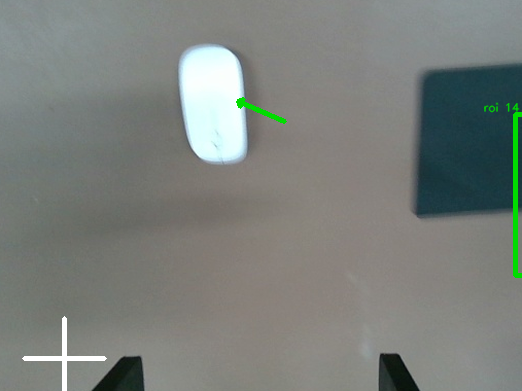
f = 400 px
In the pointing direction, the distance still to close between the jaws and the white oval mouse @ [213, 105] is 25.1 cm.
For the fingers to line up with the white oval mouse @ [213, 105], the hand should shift 6.5 cm to the left.
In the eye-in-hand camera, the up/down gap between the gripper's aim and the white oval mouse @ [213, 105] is 14.7 cm up.
